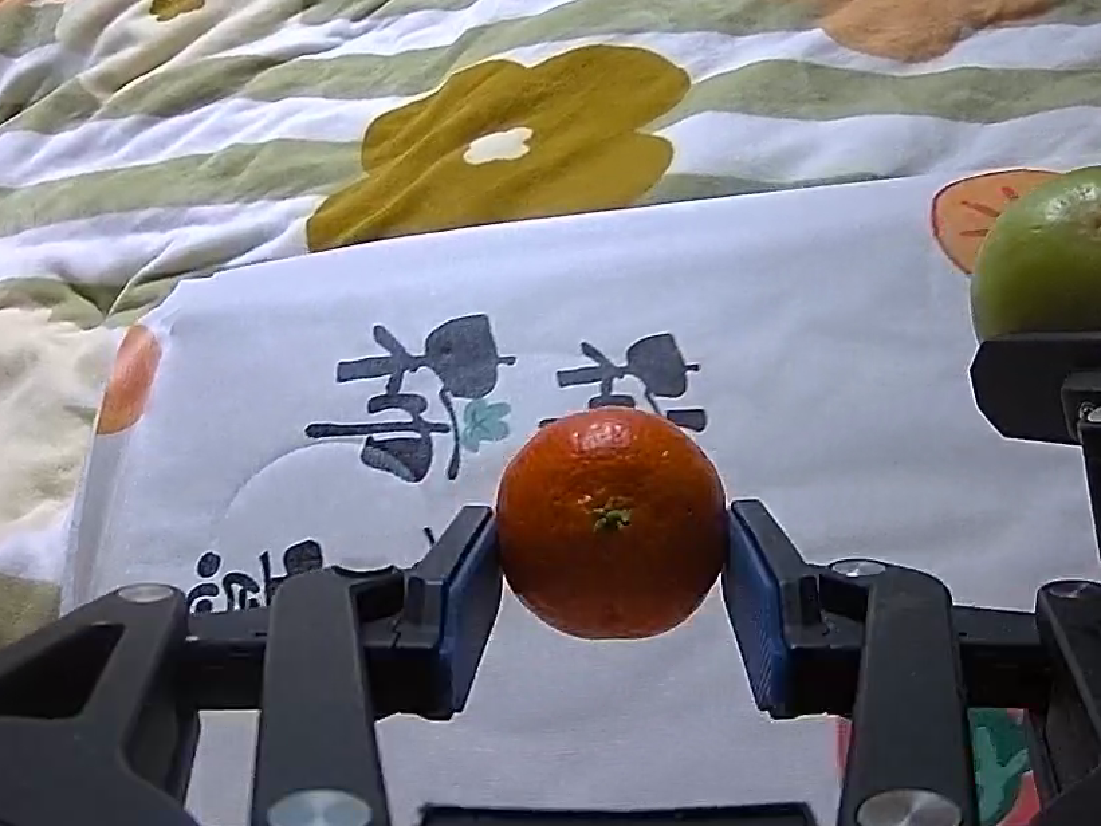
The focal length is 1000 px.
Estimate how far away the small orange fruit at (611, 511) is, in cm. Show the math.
True size ~ 3.3 cm
Opposite edges: (611, 408), (611, 637)
Apparent size = 637 - 408 = 229 px
Distance = focal length * true size / apparent size = 1000 * 3.3 / 229 = 14.4 cm
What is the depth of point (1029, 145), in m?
0.68
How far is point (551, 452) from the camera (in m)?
0.14
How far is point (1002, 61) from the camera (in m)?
0.77
